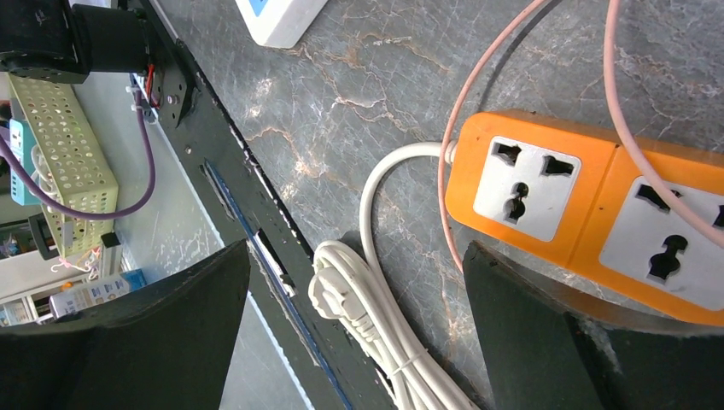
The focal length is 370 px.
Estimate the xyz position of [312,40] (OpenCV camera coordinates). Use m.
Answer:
(-0.032, -0.110, 0.243)

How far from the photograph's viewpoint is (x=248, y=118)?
0.316 meters

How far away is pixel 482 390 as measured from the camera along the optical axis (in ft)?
0.701

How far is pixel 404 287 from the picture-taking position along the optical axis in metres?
0.237

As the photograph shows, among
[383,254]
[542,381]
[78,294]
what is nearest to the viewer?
[542,381]

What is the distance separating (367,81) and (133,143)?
454mm

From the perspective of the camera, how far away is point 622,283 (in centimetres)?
12.5

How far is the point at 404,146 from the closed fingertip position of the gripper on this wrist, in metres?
0.077

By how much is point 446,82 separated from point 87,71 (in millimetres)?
358

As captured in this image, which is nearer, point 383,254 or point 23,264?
point 383,254

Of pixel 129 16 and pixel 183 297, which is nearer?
pixel 183 297

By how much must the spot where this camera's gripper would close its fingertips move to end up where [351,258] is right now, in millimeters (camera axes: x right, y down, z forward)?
(-4, 17, 93)

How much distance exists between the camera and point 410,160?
0.212 meters

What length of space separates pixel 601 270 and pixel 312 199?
19.7 cm

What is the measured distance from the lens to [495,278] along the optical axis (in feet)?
0.374

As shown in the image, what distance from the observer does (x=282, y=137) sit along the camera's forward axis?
0.290 metres

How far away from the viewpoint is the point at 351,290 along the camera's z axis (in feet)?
0.762

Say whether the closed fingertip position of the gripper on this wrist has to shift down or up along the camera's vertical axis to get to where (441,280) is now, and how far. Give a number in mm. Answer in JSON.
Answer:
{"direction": "down", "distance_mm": 27}

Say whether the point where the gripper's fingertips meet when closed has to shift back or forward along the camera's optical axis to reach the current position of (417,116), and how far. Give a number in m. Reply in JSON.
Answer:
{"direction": "forward", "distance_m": 0.053}

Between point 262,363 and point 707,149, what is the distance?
1.325 feet

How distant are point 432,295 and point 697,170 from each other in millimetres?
144

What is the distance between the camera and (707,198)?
0.106 metres

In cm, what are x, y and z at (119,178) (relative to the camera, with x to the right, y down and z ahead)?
(-40.5, -4.6, 61.8)

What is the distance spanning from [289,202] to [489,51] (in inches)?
7.66

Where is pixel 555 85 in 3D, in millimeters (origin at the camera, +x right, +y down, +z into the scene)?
(82, -50, 153)

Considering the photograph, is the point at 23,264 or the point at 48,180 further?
the point at 23,264

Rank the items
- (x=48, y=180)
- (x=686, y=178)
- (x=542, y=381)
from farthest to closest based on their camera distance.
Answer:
(x=48, y=180), (x=686, y=178), (x=542, y=381)
